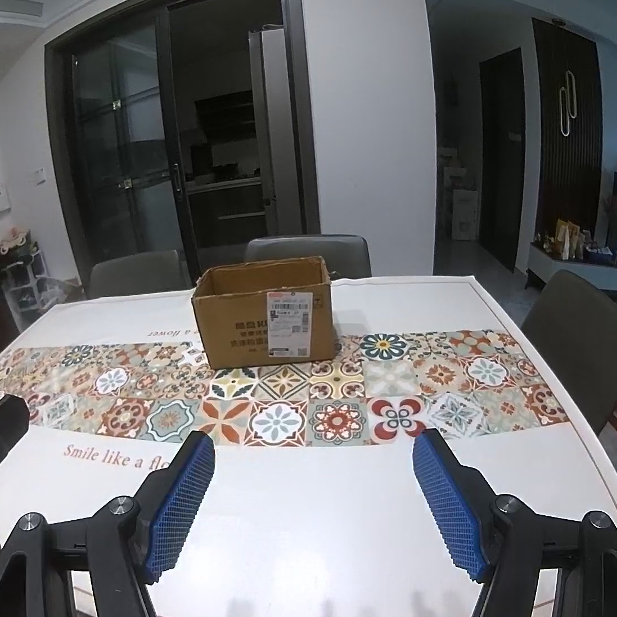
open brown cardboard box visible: Yes
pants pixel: Not in frame
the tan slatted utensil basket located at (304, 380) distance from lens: Tan slatted utensil basket not visible
